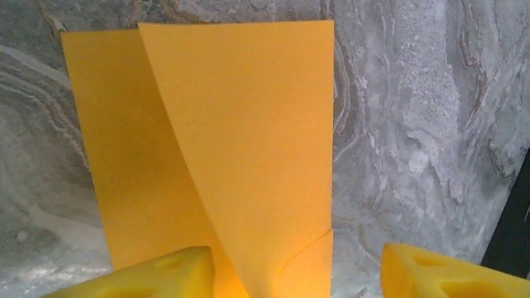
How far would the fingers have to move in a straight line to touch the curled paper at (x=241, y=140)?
The curled paper at (x=241, y=140) is located 50 mm from the end effector's fingertips.
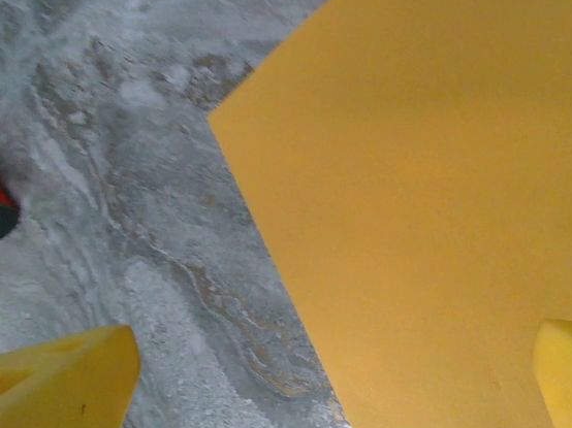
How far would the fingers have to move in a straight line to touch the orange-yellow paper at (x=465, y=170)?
The orange-yellow paper at (x=465, y=170) is located 74 mm from the end effector's fingertips.
